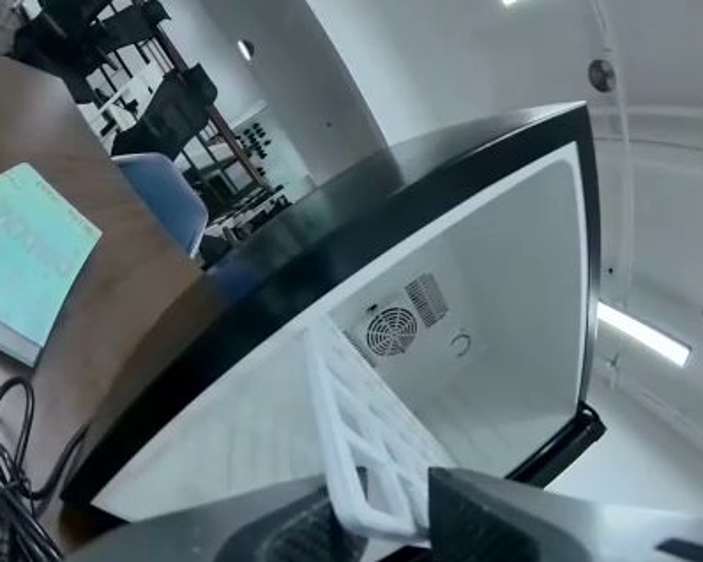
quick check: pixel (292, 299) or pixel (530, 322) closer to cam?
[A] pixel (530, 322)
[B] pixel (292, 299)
[B]

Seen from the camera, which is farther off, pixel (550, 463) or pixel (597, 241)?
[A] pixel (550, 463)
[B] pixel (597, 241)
[A]

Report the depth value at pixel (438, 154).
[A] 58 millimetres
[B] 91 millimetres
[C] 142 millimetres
[C]

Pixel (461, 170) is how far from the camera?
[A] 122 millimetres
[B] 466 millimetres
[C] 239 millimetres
[A]

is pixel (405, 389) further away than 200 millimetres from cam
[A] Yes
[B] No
[A]

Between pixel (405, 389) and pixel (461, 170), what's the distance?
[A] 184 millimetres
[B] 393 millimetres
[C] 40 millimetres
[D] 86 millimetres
[B]

